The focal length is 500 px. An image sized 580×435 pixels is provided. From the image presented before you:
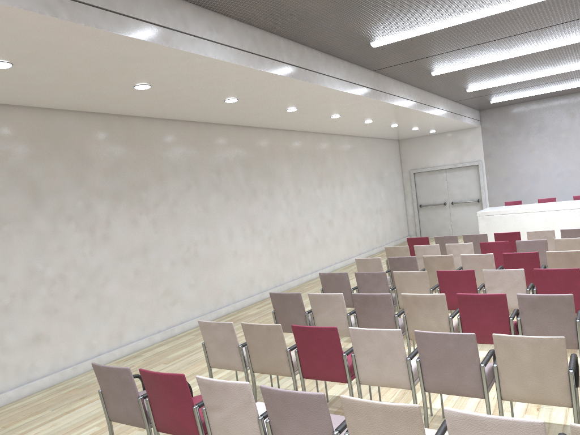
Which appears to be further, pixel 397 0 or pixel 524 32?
pixel 524 32

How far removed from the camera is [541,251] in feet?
25.4

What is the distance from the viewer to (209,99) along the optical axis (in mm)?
7177

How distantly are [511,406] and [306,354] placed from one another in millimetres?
1673

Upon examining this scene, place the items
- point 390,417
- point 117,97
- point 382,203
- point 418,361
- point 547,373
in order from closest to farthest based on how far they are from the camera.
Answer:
point 390,417, point 547,373, point 418,361, point 117,97, point 382,203

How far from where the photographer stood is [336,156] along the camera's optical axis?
13.4 m

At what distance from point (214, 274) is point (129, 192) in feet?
7.49

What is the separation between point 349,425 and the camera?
277 centimetres

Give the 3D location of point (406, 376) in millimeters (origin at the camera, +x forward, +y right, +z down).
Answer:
(3934, 916, 1245)

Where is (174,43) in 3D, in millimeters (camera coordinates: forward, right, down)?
(4710, -1081, -1637)

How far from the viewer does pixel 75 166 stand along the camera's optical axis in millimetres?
6829

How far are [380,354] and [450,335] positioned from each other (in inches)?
24.2

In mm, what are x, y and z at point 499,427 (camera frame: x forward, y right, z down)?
(2302, 962, 962)

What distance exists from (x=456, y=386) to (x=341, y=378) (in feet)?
3.18

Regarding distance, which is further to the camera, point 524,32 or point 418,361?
point 524,32

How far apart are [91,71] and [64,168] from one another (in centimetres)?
203

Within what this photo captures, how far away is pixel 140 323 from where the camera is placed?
7.56 meters

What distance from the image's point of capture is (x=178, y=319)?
820cm

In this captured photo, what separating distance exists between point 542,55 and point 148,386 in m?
8.87

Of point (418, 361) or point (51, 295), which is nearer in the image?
point (418, 361)

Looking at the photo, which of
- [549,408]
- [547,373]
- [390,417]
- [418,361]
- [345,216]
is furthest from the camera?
[345,216]

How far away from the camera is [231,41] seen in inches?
215

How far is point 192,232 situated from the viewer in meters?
8.63
